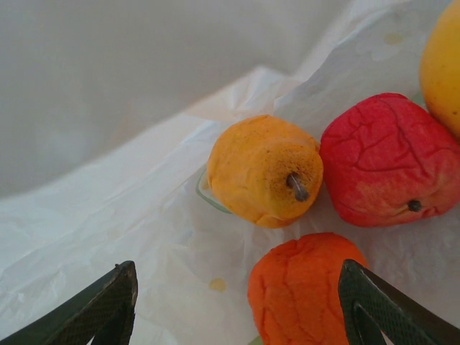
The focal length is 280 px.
Q: Would it be wrong to say the orange at (301, 287) is in the left half of the picture?
A: Yes.
Q: If you read the photo like a line of English text, does the red apple come after or before the middle?
A: After.
Q: Pick the item nearer the photo's left edge: the yellow-orange pear or the red apple?
A: The yellow-orange pear.
Q: Suppose the picture is reflected across a vertical line. Would the orange at (301, 287) then sit to the left or right of the yellow fruit at (442, 65)?
A: Right.
Q: Scanning the photo from left to right, which object comes up first: the yellow-orange pear or the yellow fruit at (442, 65)?
A: The yellow-orange pear.
